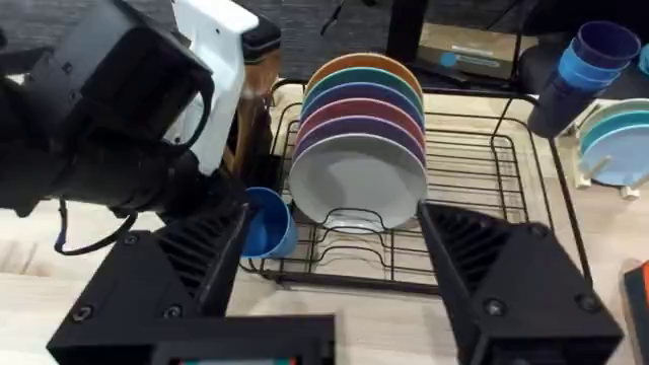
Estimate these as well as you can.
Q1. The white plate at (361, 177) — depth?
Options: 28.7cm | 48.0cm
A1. 48.0cm

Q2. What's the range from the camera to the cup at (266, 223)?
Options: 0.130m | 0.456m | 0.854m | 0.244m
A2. 0.456m

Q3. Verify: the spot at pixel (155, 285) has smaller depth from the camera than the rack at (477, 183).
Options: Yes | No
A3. Yes

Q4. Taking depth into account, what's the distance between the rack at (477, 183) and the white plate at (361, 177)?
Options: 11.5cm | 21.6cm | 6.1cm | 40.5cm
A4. 21.6cm

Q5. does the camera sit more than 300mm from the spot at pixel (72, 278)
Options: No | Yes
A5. Yes

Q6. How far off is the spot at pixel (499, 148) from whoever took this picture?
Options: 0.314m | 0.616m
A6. 0.616m

